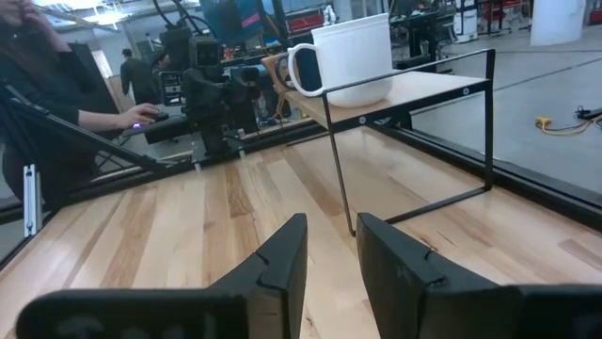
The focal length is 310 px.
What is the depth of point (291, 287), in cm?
6.3
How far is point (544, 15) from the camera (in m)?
4.215
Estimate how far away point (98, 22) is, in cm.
347.1
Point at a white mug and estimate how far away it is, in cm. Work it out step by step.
Position in the image: (352, 42)
Opposite edges: (334, 24), (347, 84)
Apparent size = √((347 − 334)² + (84 − 24)²) = 61 px
Real size ≈ 6.3 cm
Depth = focal length × real size ÷ apparent size = 310 × 6.3 ÷ 61 = 32.0 cm
